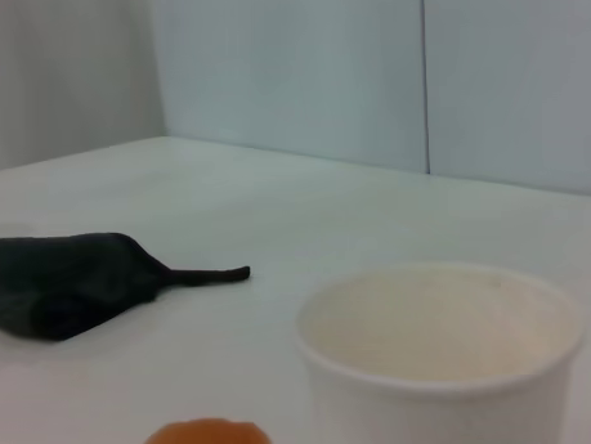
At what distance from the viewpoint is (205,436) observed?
0.303 metres

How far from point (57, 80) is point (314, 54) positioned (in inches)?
24.23

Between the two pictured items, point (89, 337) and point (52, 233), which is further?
point (52, 233)

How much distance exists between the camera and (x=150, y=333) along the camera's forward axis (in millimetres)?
397

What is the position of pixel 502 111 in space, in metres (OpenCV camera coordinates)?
(0.152, -0.081, 0.567)

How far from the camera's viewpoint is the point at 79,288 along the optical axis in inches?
16.18

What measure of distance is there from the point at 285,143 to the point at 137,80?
1.162ft

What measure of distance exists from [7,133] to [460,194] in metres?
0.991

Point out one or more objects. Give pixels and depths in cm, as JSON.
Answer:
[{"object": "rag", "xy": [39, 281], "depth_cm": 41.5}]

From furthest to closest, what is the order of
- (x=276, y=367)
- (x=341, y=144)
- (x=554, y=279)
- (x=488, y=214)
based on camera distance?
(x=341, y=144) > (x=488, y=214) > (x=554, y=279) > (x=276, y=367)

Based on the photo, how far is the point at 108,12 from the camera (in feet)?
3.400

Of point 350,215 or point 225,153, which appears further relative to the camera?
point 225,153

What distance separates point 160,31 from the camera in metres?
0.846

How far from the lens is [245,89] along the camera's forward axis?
0.773 meters

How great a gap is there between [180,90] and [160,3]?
9.5cm

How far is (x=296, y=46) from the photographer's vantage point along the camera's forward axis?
0.701 meters

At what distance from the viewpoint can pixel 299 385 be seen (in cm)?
33.7

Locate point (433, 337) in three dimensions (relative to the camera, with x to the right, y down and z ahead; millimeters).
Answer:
(39, 33, 223)
